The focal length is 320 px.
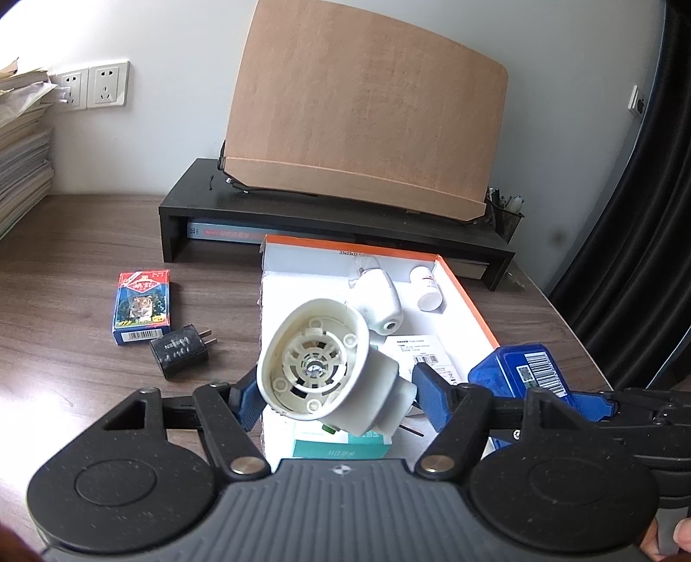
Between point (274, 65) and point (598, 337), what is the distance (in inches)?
35.04

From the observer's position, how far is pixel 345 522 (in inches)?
1.77

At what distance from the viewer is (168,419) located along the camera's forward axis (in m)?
0.09

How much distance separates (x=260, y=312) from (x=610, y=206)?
0.85 meters

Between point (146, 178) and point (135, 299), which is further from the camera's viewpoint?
point (146, 178)

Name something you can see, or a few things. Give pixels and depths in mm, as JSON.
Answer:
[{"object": "black charger plug", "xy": [178, 352], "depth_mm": 241}, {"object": "cream plastic lamp socket", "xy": [320, 365], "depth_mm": 126}, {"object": "tray", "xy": [465, 300], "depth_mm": 357}]

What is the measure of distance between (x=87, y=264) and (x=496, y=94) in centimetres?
62.7

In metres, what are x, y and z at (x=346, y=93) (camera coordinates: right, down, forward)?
(0.002, -0.259, 0.357)

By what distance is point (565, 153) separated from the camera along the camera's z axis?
1.860ft

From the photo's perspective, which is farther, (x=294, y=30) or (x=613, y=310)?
(x=613, y=310)

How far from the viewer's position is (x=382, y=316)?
0.31 metres

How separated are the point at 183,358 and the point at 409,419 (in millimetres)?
201

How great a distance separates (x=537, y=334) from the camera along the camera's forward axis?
0.42 metres

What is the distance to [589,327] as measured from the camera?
0.67 metres

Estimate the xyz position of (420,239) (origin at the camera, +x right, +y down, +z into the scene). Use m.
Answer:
(0.098, -0.071, 0.400)

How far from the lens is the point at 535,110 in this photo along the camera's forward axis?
1.635ft

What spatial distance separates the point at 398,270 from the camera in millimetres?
417

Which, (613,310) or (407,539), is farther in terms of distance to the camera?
(613,310)
